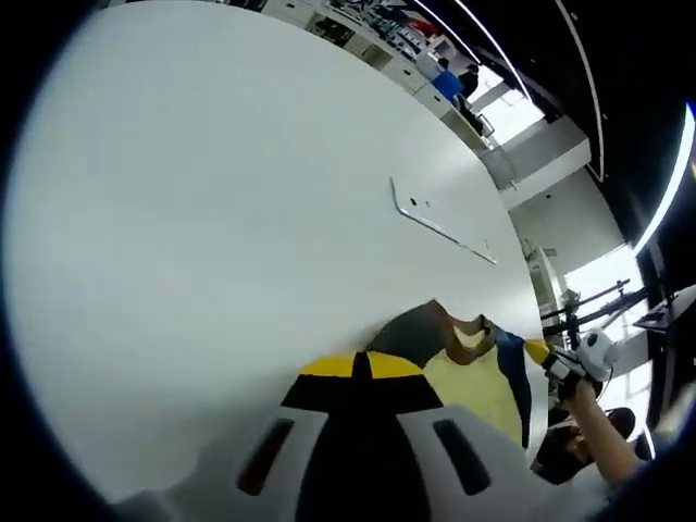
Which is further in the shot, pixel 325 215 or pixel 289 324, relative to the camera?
pixel 325 215

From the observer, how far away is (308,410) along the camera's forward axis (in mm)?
62

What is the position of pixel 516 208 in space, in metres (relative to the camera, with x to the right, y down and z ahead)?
(3.469, -1.037, 4.116)

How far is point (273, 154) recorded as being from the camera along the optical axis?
0.168m

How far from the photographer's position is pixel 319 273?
0.504ft

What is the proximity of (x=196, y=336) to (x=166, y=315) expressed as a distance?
0.064ft

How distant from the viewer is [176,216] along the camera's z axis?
104 millimetres

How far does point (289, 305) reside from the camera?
132 mm

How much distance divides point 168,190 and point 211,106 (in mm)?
104

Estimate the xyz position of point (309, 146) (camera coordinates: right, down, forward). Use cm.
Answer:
(-4.7, -10.5, 20.0)

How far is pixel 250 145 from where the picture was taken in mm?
157

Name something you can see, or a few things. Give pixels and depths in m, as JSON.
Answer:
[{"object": "wide white tabletop", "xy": [196, 218], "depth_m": 0.112}, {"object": "garment", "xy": [468, 375], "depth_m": 0.202}]

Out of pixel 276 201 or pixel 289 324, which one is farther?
pixel 276 201

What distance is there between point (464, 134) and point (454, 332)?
270.0 cm

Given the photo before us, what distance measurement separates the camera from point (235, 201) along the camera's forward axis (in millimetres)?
133

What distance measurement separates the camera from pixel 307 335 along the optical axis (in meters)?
0.130

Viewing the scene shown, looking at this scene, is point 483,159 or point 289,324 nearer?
point 289,324

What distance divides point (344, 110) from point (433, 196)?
181 mm
